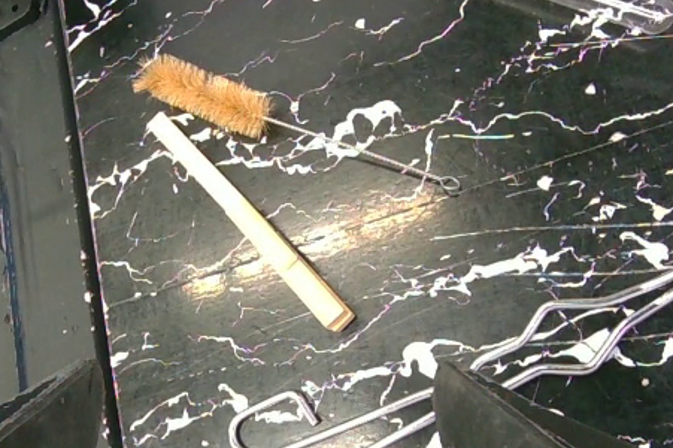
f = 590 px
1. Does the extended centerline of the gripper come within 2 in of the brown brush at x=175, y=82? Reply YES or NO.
NO
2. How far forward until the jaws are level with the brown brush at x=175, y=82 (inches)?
9.3 in
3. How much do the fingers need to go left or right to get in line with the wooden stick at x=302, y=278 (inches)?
0.7 in right
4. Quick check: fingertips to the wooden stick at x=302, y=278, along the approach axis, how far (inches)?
4.6 in
